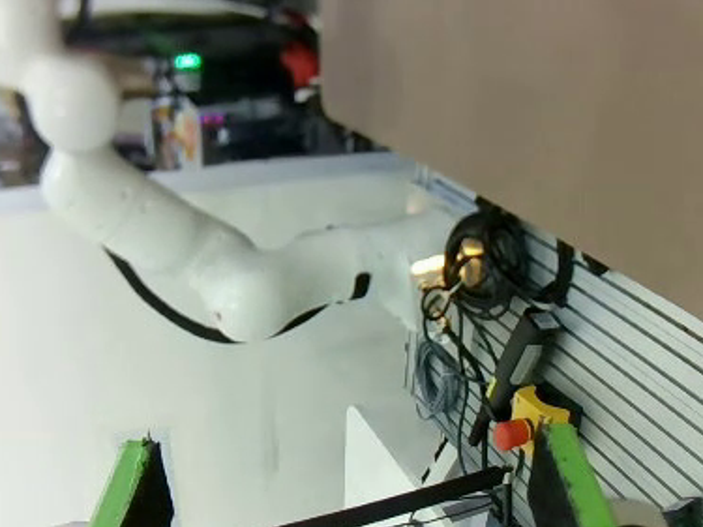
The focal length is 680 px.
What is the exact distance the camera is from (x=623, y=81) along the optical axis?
18.63 inches

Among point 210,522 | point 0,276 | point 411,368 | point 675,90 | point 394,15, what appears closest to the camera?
point 675,90

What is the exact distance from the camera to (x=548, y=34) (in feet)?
1.772

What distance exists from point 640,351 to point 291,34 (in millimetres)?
1197

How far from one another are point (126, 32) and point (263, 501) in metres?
1.302

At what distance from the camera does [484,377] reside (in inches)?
33.43

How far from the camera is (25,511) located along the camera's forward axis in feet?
5.395

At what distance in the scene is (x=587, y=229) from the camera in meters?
0.540

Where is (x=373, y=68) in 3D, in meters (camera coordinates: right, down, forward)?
(0.029, -0.246, 0.837)

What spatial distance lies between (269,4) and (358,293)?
2.991 feet

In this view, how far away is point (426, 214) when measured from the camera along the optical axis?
3.026 feet

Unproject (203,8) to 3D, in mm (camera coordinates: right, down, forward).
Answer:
(-363, -625, 1569)

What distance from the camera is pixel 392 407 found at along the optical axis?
1111 mm

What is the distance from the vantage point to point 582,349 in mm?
739

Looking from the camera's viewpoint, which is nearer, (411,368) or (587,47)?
(587,47)

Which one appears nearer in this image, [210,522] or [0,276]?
[0,276]

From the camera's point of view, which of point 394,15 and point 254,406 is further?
point 254,406

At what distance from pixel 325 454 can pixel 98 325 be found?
720 mm

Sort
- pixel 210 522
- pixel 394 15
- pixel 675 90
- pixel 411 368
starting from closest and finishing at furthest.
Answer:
pixel 675 90 → pixel 394 15 → pixel 411 368 → pixel 210 522

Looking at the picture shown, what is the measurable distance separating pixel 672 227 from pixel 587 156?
0.103 meters

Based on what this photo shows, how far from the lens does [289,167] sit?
160.4 cm

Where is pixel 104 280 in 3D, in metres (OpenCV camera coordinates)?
(-0.566, 0.042, 1.494)

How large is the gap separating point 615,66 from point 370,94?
0.428m
